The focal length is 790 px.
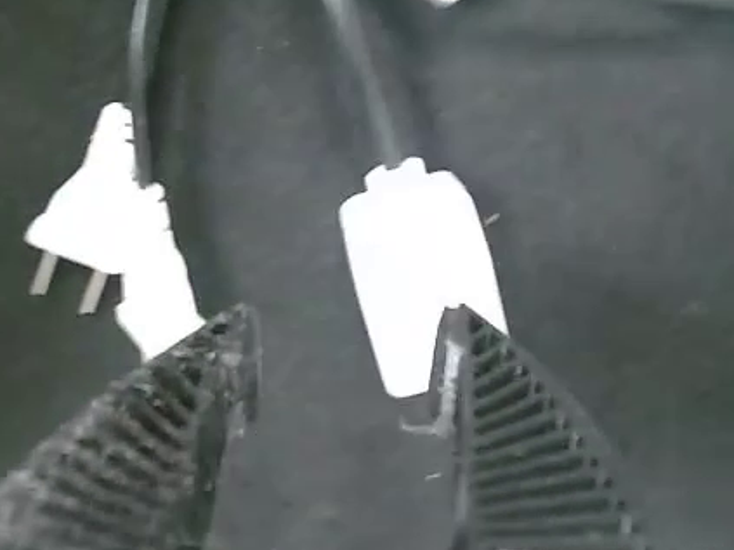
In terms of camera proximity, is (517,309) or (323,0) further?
(517,309)

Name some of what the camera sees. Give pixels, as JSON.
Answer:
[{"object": "white oblong cord-end block", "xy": [413, 268]}]

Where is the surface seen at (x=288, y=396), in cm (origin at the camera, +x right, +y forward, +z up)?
(-2.1, 21.4, -3.3)

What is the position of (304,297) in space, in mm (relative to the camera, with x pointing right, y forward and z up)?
(-16, 206, -6)

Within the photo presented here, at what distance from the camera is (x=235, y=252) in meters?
0.202

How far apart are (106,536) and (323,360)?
0.128 m

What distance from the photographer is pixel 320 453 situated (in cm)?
22.0

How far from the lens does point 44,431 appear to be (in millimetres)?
213

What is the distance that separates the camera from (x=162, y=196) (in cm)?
19.4

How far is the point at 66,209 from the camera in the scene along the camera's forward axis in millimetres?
185

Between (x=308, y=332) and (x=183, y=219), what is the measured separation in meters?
0.044

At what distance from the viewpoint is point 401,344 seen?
19.2 centimetres

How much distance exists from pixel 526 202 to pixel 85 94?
11.3 cm

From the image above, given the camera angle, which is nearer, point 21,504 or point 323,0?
point 21,504

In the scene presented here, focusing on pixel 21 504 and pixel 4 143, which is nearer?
pixel 21 504

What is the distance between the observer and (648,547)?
0.088 metres

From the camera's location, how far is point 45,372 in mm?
208

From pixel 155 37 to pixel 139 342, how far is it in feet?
0.256
